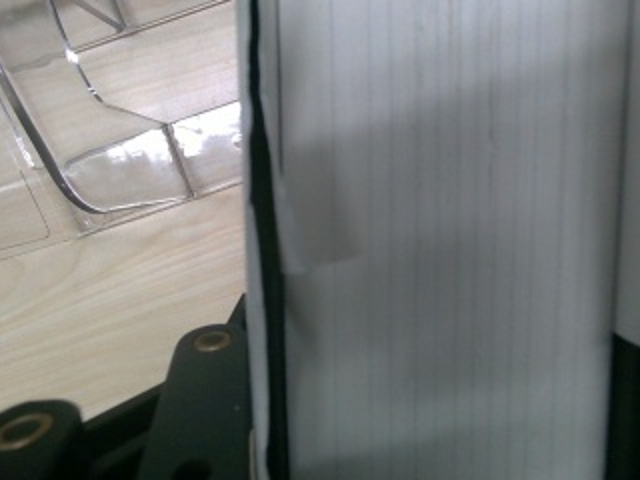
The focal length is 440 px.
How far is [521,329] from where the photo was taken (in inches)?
2.34

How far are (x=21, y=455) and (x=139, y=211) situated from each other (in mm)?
233

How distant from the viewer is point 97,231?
275 millimetres

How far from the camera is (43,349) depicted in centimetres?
28.8

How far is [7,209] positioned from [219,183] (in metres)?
0.126

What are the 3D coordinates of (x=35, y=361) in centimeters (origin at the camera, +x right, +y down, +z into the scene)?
(-18.1, 7.7, 29.0)

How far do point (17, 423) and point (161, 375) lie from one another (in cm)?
24.7

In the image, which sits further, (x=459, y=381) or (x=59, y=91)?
(x=59, y=91)

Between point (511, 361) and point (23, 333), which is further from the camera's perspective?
point (23, 333)

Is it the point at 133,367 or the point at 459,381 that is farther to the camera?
the point at 133,367

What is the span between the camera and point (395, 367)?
0.200 feet

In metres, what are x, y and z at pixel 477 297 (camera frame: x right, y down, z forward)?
(0.022, 0.008, 0.059)

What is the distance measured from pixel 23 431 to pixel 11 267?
265 millimetres

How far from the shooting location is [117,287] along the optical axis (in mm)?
281

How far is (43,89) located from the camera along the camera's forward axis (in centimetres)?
25.9

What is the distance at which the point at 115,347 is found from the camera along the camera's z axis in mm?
288

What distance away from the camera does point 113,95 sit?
0.260 metres

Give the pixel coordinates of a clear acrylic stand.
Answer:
[109, 151]
